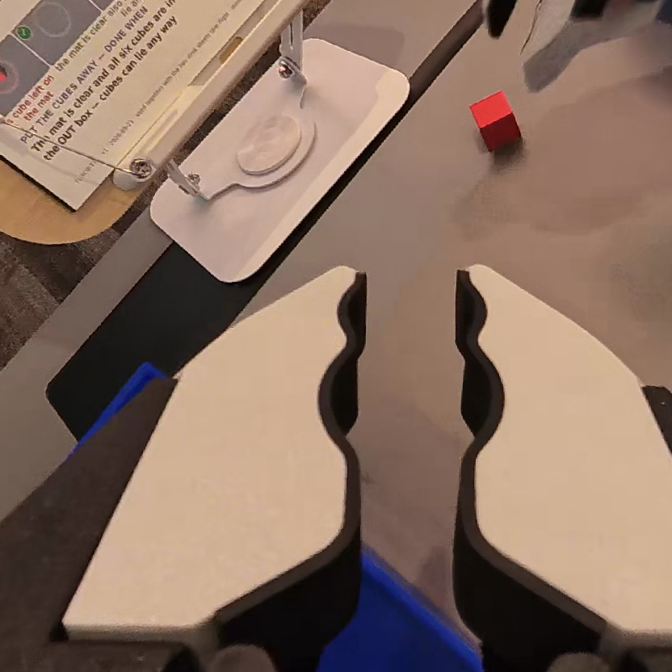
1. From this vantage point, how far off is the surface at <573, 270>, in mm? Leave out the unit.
386
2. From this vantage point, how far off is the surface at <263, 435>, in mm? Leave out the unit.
88
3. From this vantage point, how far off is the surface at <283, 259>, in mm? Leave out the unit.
513
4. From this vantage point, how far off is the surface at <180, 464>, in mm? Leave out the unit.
84
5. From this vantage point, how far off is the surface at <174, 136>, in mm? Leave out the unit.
398
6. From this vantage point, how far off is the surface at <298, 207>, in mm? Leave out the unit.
520
